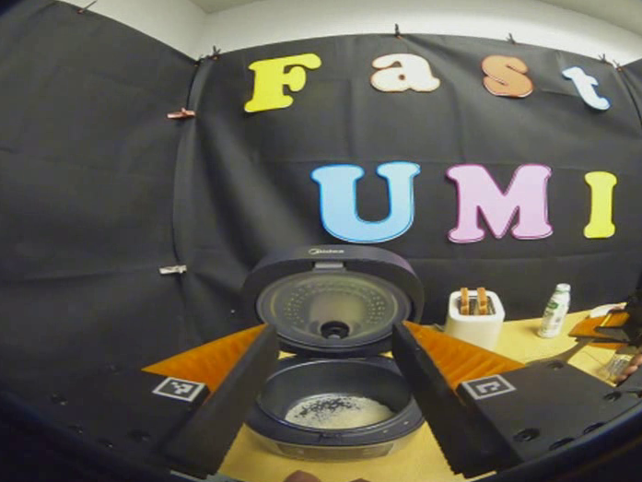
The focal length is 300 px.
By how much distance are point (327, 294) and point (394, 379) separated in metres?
0.193

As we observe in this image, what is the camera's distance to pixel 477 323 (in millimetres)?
580

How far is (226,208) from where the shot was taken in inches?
39.58

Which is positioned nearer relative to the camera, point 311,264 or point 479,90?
point 311,264

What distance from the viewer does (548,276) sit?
30.25 inches

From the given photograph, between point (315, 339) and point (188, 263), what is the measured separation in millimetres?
794

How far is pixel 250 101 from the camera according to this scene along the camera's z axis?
3.052ft

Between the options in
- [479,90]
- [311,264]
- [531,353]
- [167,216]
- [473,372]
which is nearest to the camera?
[473,372]

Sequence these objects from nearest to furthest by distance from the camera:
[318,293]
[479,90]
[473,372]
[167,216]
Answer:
1. [473,372]
2. [318,293]
3. [479,90]
4. [167,216]

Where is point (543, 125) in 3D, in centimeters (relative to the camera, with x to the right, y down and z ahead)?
(75.2, -41.7, 70.2)

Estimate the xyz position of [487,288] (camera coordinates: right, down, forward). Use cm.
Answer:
(55.0, 19.1, 85.7)

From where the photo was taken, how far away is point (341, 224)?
0.956 metres

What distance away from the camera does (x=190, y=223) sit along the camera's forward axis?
103.2 cm

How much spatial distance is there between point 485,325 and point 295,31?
1425 mm

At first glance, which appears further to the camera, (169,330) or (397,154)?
(169,330)

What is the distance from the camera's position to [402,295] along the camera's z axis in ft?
1.230

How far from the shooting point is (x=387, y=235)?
930 mm

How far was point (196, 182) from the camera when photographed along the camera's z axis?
101.3 centimetres

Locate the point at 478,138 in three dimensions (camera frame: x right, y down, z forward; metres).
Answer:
(0.514, -0.367, 0.801)

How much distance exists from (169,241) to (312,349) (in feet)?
2.727

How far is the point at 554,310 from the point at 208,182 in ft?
4.021

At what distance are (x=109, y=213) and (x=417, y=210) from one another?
1.005m

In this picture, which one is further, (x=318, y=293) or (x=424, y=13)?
(x=424, y=13)
